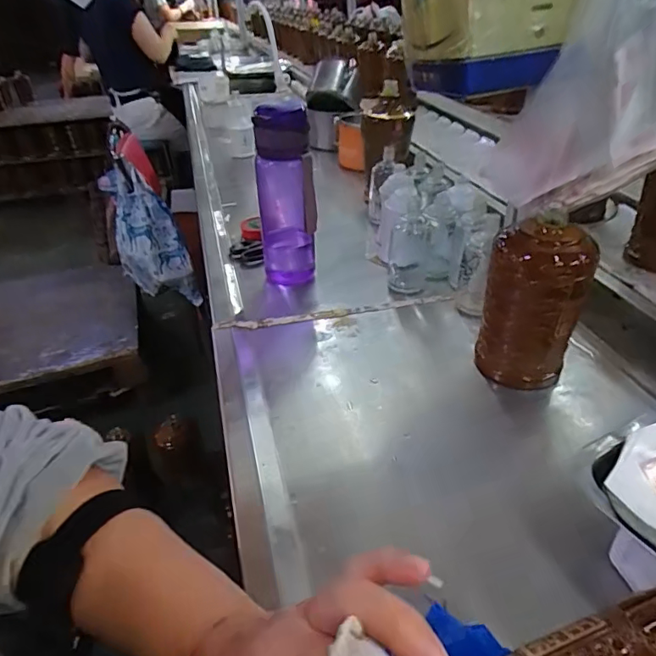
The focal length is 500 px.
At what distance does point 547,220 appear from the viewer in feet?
1.514

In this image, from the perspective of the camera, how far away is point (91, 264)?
1794 millimetres

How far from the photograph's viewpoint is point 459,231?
674 mm

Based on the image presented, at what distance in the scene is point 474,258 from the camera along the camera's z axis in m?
0.641

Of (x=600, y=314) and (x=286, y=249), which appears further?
(x=286, y=249)

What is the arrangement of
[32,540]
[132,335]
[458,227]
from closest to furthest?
[32,540] → [458,227] → [132,335]

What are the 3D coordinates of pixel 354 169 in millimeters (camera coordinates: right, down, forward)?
(59, -354, 1115)

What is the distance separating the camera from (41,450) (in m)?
0.315

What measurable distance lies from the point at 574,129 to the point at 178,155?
2314mm

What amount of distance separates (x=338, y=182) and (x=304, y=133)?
576 mm

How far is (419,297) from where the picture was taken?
26.97 inches

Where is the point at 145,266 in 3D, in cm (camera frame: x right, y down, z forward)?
(-38.7, -13.0, 106.2)

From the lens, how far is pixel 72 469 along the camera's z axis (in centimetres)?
30.8

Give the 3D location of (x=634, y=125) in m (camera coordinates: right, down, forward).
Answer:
(0.276, -0.182, 0.452)

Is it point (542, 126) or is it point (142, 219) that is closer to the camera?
point (542, 126)

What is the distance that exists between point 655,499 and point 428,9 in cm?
43.5

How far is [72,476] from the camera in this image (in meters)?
0.306

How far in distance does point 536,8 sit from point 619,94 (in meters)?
0.102

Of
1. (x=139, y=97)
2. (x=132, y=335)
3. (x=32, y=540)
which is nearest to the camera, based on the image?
(x=32, y=540)

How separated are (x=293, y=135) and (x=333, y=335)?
243mm

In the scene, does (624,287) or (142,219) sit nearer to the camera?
(624,287)

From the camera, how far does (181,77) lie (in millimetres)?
2038

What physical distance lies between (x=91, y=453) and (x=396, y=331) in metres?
0.373
